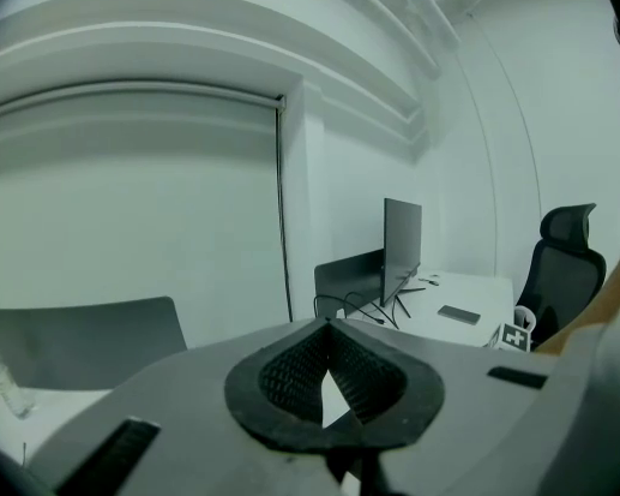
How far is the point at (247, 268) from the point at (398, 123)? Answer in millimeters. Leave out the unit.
1363
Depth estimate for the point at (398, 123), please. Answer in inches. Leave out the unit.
40.6
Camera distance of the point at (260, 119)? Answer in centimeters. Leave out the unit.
72.1
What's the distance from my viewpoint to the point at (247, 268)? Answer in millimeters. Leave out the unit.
766
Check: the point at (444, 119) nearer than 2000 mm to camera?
Yes.
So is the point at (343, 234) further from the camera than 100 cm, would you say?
No.
